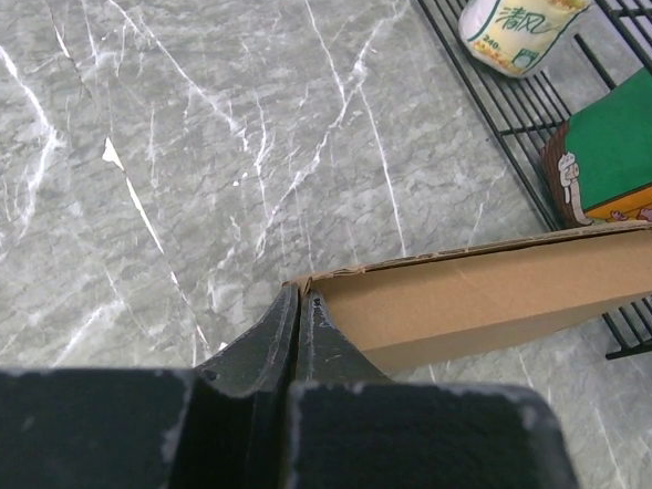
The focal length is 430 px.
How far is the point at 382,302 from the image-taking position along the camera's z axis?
168 millimetres

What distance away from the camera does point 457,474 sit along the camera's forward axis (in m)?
0.03

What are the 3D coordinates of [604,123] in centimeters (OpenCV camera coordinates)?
(21.2, -9.2, 32.9)

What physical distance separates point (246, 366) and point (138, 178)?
0.26 metres

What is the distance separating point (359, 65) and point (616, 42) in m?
0.36

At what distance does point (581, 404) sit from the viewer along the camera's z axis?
320 millimetres

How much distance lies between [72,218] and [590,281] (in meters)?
0.30

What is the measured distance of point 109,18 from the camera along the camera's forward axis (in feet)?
1.17

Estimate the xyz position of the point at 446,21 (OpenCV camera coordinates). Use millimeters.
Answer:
(124, -230, 447)

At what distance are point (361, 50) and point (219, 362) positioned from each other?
1.303 feet

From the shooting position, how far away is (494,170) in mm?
394

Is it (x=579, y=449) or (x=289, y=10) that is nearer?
(x=579, y=449)

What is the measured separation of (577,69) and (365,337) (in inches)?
18.92

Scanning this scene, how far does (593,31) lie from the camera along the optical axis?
1.738ft

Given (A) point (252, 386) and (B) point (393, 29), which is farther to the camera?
(B) point (393, 29)

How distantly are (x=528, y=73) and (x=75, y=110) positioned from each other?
40.7 centimetres

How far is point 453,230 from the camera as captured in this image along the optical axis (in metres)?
0.35

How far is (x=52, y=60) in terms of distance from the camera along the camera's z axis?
1.072 ft

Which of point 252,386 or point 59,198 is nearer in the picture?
point 252,386

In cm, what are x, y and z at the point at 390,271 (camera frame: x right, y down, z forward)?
(2.5, 1.1, 17.3)

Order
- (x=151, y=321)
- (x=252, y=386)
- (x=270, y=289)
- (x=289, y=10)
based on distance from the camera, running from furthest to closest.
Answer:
(x=289, y=10) > (x=270, y=289) > (x=151, y=321) > (x=252, y=386)

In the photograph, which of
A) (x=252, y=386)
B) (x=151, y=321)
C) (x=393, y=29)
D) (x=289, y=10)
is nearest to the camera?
(x=252, y=386)

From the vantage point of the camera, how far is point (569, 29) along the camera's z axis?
0.38 meters
